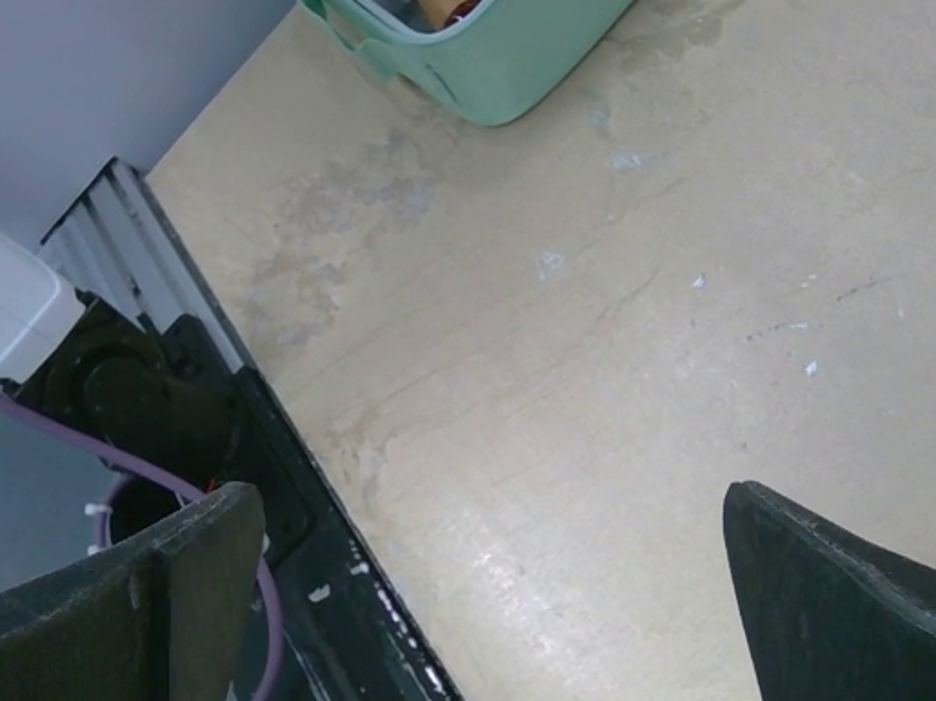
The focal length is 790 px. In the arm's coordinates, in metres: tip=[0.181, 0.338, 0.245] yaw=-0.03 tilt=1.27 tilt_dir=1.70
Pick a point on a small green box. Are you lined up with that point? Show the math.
Small green box: at (487, 66)
Where the gripper would land, going straight down: (736, 607)
Offset right in the image ~ -0.094 m
Offset up in the image ~ 0.287 m
Image right, in the arm's axes = (cos(yaw), sin(yaw)) = (cos(-0.03), sin(-0.03)) = (1.000, -0.030)
Image up, in the arm's axes = (-sin(yaw), cos(yaw)) = (0.030, 1.000)
Move = offset right * image right + offset up * image up = -0.094 * (1.000, -0.030) + 0.287 * (0.030, 1.000) = (-0.085, 0.290) m
Goal = tip + move = (0.181, 0.338) + (-0.085, 0.290) = (0.096, 0.628) m
Distance to move = sqrt((-0.085)**2 + 0.290**2) = 0.302 m
Lined up (within 0.02 m)? 0.302 >= 0.02, so no
